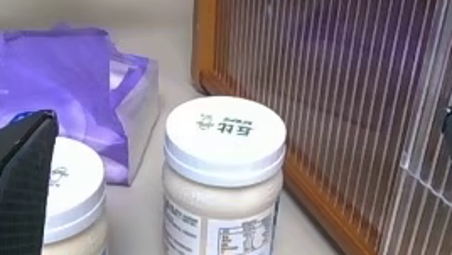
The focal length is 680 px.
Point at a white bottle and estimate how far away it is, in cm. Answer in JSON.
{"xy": [223, 141], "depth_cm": 29.4}
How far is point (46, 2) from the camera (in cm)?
61.0
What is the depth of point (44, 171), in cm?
10.2
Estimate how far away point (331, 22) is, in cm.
32.9
